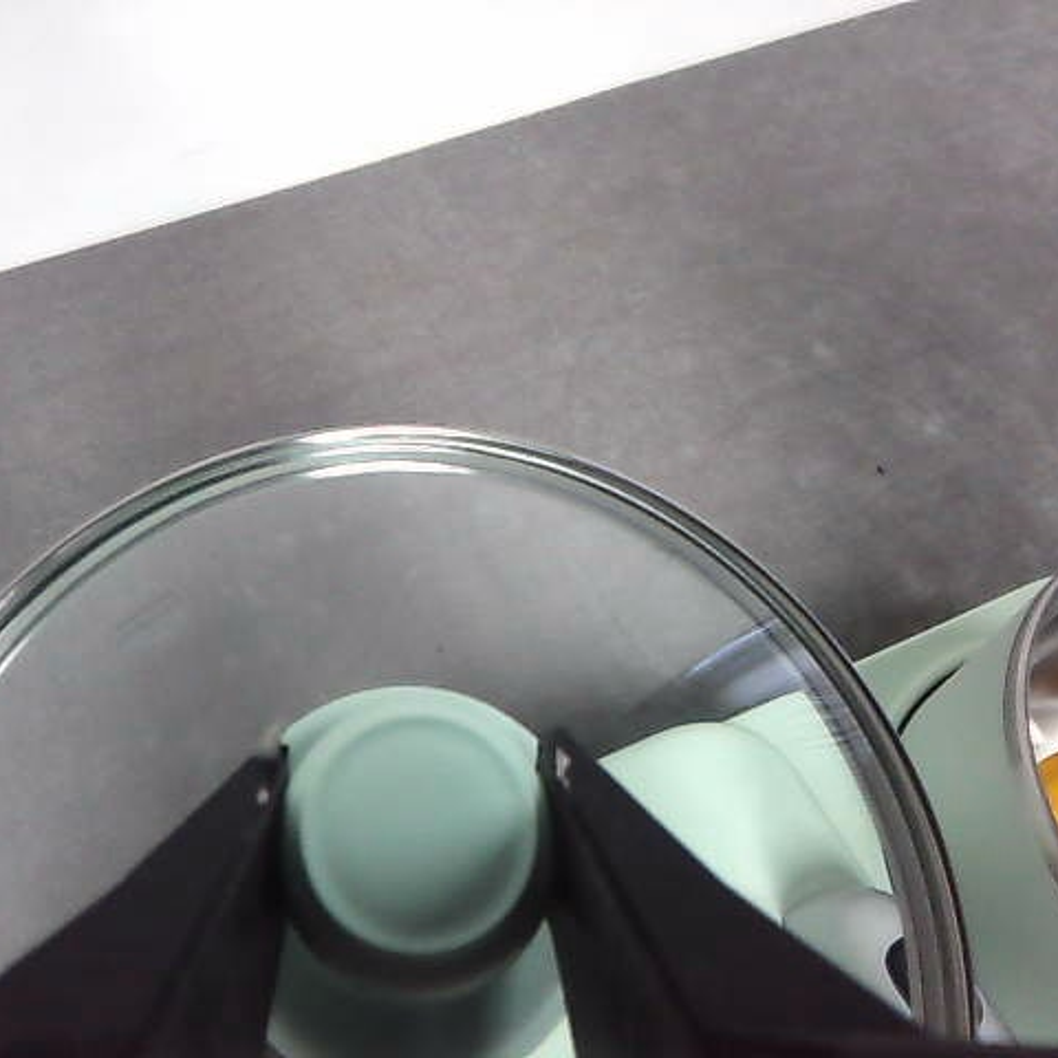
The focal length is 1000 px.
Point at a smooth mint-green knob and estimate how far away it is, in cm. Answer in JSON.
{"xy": [415, 810], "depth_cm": 10.5}
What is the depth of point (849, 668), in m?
0.162
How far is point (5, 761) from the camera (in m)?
0.152
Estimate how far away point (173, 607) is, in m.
0.163
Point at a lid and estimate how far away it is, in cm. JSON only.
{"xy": [122, 717], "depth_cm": 15.6}
